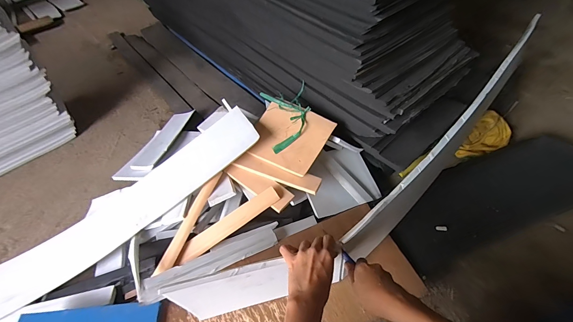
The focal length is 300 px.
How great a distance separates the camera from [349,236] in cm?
47.9

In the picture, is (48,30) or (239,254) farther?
(48,30)

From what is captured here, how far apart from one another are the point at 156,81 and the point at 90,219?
2.241 ft

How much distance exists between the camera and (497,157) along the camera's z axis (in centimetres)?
75.9

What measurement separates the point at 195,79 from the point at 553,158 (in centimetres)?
124.0

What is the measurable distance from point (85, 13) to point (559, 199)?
8.419ft

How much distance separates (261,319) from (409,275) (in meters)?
0.30

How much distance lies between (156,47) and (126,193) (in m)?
0.96

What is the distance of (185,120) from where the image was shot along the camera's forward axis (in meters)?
1.03

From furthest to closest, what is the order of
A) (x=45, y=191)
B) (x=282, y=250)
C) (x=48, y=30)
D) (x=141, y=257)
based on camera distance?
1. (x=48, y=30)
2. (x=45, y=191)
3. (x=141, y=257)
4. (x=282, y=250)

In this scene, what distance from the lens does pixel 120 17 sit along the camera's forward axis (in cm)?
181.8

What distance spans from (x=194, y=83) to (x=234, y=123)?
0.57 metres

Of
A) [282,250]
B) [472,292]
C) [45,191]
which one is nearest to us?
[282,250]

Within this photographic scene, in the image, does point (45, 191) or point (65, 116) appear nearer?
point (45, 191)

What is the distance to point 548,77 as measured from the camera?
3.317 feet

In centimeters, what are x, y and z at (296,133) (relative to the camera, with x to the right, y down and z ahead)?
(2.4, -6.8, 73.9)

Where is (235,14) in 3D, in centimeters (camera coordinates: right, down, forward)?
(-16.3, -46.5, 93.7)

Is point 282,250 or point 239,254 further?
point 239,254

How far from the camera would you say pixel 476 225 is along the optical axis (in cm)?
69.7

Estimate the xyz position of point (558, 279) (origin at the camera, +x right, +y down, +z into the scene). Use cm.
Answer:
(60.1, 26.1, 65.4)

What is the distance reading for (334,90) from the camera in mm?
726

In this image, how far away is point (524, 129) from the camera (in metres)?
1.05

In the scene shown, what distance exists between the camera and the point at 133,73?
4.494 feet
